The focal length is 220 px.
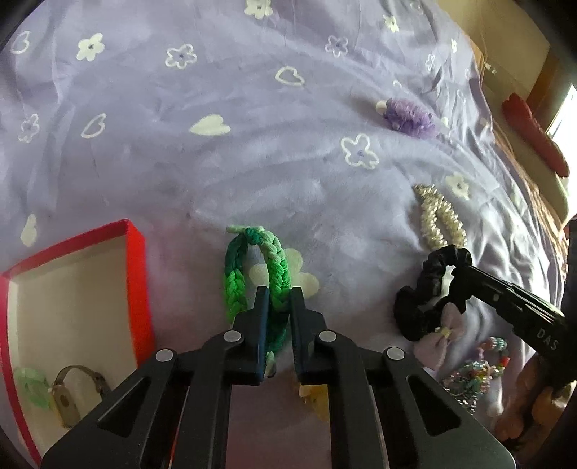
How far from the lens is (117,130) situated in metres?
0.162

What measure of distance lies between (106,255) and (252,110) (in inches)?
7.26

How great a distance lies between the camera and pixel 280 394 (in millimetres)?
106

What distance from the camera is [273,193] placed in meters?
0.158

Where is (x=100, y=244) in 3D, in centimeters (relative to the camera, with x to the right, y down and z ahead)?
(-12.9, 0.5, 12.5)

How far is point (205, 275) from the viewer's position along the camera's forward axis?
0.437 ft

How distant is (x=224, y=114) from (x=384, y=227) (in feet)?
0.576

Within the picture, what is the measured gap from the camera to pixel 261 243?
0.128 metres

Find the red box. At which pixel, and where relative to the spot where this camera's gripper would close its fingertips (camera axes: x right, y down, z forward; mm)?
[136,274], offset (-83, -13, -19)

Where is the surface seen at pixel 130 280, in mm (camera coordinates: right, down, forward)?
(-81, 23, 101)

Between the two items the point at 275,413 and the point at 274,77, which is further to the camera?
the point at 274,77

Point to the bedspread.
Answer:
(252, 144)

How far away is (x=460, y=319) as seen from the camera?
0.326 ft

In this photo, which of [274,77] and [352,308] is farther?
[274,77]

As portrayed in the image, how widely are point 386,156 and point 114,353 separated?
28.6cm

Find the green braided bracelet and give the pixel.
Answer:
(238, 281)

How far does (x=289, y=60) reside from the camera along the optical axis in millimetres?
238

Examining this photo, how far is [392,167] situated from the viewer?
0.193 m

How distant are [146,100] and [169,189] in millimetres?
135

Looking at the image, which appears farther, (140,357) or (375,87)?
(375,87)
